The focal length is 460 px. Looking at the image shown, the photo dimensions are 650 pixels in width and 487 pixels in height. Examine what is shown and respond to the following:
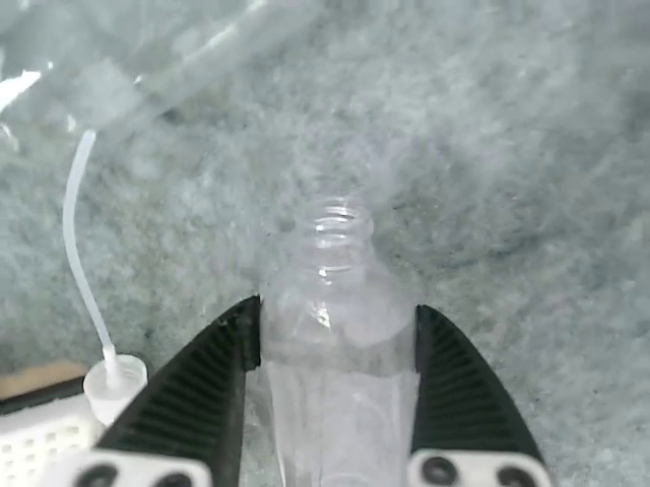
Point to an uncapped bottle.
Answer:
(335, 255)

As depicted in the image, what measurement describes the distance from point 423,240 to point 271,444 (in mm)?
117

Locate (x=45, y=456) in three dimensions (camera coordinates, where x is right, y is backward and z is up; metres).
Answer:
(-0.122, -0.191, -0.089)

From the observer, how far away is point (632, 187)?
0.171m

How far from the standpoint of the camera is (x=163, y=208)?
0.169 meters

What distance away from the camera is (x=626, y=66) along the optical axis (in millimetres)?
156

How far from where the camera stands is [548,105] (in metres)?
0.160

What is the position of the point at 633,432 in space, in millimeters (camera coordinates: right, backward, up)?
(139, -213, -88)

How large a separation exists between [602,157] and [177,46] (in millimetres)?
153

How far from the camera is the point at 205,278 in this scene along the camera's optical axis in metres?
0.180

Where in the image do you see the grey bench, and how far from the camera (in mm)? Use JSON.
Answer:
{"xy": [548, 152], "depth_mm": 166}

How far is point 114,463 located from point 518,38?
161mm

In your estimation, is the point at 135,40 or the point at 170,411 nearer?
the point at 170,411

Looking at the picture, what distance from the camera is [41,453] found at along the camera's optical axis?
0.190 meters

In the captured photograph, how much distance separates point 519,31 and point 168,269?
0.496ft

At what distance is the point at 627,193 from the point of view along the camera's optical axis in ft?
0.564

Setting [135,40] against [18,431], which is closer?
[135,40]

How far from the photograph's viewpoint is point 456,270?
0.182 meters

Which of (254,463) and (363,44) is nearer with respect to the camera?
(363,44)
